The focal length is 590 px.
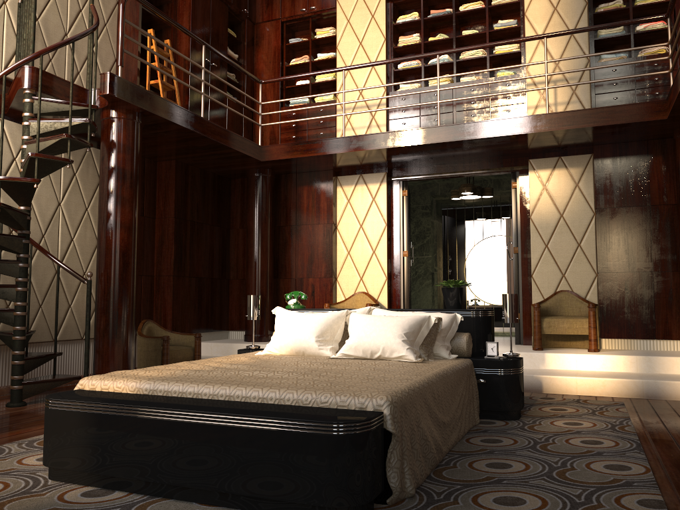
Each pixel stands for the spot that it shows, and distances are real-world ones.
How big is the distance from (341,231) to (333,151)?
1.05m

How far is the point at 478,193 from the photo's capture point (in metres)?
6.89

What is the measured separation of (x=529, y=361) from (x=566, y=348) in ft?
2.28

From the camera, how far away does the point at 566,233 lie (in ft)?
18.8

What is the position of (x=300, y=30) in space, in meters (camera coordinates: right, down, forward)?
(-0.50, -2.84, 7.46)

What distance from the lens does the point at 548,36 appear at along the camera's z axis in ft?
17.2

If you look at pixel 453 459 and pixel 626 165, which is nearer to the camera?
pixel 453 459

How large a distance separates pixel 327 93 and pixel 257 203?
143 centimetres

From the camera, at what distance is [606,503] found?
2047 millimetres

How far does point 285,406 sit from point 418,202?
6104mm

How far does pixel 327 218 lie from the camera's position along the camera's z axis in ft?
21.7

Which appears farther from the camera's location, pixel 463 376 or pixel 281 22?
pixel 281 22

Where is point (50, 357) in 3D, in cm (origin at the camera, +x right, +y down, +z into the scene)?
(-214, 76, 436)

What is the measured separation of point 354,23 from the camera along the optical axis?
677 centimetres

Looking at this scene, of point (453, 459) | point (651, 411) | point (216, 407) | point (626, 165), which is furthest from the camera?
point (626, 165)

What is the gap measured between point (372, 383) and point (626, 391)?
9.41 ft

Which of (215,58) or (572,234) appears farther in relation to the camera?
(215,58)

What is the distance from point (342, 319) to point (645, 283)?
3.32 meters

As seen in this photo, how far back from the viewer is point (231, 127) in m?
6.85

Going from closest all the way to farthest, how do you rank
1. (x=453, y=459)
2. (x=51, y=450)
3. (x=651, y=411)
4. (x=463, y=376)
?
1. (x=51, y=450)
2. (x=453, y=459)
3. (x=463, y=376)
4. (x=651, y=411)

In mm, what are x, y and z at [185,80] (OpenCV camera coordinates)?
(-1613, -1821, 6153)

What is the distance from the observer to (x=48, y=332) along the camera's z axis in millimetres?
4936

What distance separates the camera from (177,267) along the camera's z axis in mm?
6156
